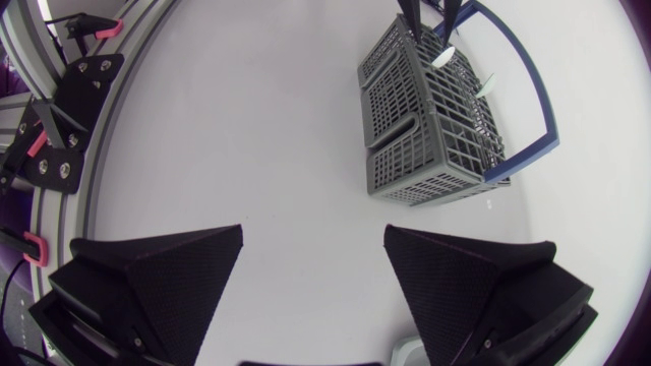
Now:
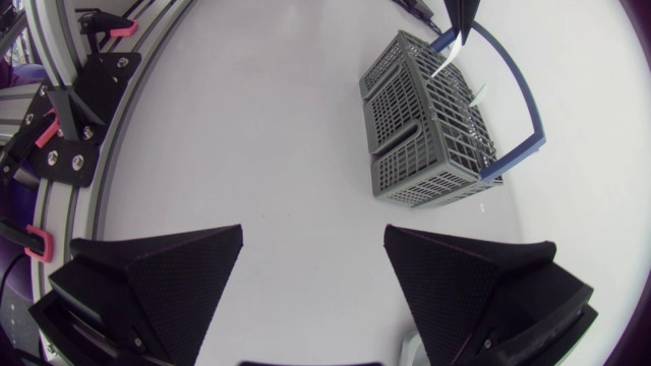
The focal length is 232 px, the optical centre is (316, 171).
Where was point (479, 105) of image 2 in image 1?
[487, 96]
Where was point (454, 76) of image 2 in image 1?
[460, 64]
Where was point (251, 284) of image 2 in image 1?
[235, 286]
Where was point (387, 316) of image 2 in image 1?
[378, 320]
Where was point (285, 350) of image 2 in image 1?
[270, 352]
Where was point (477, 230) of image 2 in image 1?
[482, 227]
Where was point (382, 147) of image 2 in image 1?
[379, 141]
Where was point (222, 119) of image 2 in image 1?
[207, 116]
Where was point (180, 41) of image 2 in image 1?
[167, 36]
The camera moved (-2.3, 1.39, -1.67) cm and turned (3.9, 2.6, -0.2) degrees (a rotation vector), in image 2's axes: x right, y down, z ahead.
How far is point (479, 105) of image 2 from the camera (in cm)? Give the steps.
Match in image 1: (487, 96)
Lens distortion: too large to triangulate
Depth ≈ 64.6 cm
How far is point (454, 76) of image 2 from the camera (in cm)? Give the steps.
Match in image 1: (460, 64)
Lens distortion: too large to triangulate
Depth ≈ 28.4 cm
